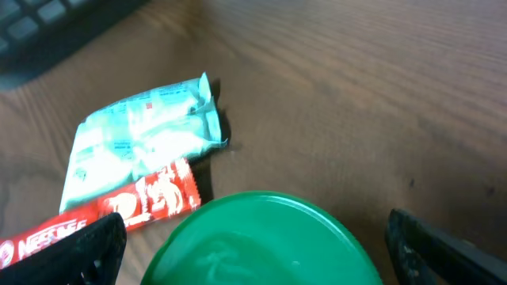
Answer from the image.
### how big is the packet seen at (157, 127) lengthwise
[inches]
approx. 4.4 in

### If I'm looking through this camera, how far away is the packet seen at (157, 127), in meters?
approx. 0.190 m

